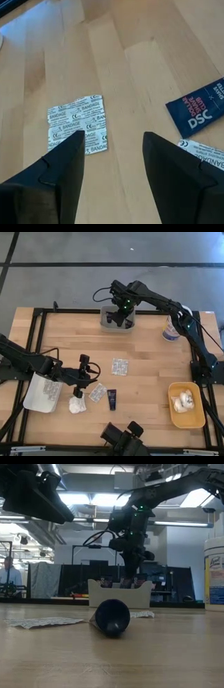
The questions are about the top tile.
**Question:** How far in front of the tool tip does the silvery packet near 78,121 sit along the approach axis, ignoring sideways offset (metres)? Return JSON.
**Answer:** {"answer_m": 0.187}

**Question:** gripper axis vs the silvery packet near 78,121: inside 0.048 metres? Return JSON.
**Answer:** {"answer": false}

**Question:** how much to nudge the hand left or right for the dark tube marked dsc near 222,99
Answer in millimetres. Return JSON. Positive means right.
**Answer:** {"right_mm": 117}

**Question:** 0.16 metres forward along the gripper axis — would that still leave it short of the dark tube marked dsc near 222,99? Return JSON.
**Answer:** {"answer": false}

